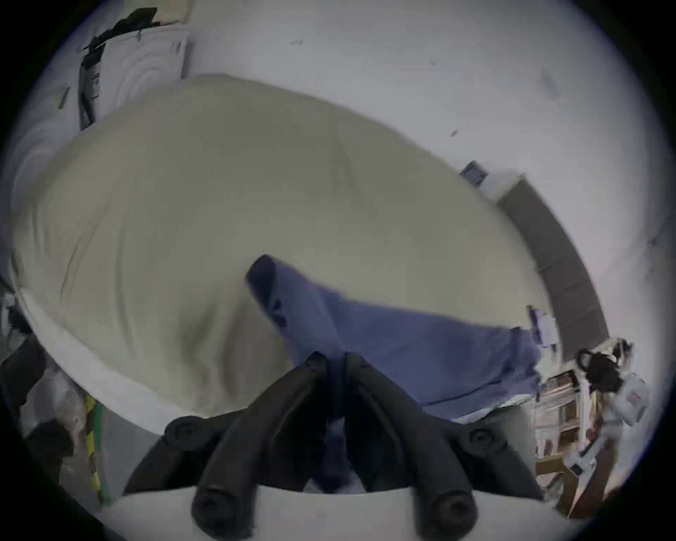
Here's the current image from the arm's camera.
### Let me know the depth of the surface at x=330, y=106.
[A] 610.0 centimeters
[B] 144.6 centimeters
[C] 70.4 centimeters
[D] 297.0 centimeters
C

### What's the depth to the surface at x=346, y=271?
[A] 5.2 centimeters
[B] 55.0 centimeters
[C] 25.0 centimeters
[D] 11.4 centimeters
C

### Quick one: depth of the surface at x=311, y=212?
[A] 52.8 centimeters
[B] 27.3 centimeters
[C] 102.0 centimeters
B

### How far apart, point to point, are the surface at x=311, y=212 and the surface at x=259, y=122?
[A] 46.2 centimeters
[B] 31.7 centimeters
B

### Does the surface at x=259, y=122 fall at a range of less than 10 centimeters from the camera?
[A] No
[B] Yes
A

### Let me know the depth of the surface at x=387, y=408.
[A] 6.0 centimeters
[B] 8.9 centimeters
A

